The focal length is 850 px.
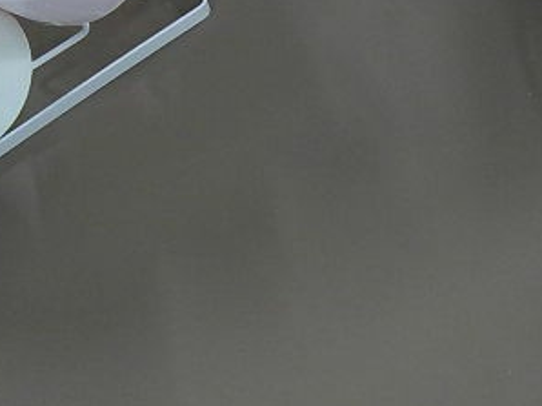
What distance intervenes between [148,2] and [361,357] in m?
0.211

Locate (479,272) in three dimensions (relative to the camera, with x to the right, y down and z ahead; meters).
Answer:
(0.103, 0.034, 0.411)

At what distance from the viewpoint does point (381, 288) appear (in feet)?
1.355

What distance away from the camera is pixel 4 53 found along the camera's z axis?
1.097ft

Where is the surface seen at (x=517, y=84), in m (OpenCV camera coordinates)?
(0.127, -0.061, 0.425)

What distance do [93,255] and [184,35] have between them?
0.121 metres

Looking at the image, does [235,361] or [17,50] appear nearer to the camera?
[17,50]

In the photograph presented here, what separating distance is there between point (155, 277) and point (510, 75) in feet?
0.676

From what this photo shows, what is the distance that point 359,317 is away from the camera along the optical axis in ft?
1.350

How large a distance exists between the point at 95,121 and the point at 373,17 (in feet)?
0.498

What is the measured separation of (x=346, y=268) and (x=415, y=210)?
0.148ft

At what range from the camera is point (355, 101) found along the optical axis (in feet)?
1.408

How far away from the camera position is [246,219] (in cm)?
42.3

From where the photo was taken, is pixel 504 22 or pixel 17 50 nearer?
pixel 17 50

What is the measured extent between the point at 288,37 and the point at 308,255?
0.373 ft

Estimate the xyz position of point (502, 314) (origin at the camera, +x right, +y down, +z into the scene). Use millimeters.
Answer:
(113, 54, 407)

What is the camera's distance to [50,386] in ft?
1.364

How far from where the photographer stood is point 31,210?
1.413 feet

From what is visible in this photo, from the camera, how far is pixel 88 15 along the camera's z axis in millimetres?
345

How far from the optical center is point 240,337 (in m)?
0.414

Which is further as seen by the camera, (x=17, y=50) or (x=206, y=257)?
(x=206, y=257)
